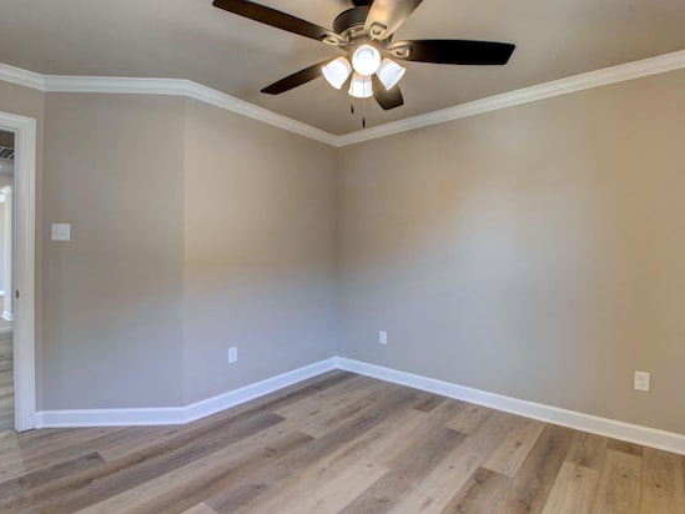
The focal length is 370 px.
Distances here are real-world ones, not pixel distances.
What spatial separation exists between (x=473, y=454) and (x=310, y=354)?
6.09 feet

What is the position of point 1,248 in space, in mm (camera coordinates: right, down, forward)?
(-8672, -204, 9454)

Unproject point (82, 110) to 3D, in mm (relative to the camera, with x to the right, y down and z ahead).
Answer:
(-1824, -1031, 2604)

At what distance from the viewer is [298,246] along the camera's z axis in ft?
11.8

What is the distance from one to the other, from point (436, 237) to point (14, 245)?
3138 mm

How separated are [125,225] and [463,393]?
2.95 m

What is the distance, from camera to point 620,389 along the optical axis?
2416mm

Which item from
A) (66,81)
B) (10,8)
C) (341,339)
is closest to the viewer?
(10,8)

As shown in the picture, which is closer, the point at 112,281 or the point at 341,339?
the point at 112,281

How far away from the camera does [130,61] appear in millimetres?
2363

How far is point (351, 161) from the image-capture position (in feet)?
12.8

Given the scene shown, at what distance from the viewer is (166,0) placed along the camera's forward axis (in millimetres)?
1782

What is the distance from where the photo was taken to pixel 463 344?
3.08 metres

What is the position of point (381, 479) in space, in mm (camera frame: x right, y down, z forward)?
(216, 1237, 2032)

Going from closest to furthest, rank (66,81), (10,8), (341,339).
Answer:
(10,8)
(66,81)
(341,339)

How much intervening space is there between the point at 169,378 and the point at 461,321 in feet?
7.66

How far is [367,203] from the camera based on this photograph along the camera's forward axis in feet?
12.3

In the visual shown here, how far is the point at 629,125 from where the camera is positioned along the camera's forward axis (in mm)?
2377

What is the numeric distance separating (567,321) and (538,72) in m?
1.73

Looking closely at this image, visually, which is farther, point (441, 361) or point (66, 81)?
point (441, 361)

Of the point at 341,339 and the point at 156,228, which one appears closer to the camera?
the point at 156,228

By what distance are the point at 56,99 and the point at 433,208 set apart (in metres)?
2.95

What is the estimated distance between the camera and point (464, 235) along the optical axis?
10.0 feet
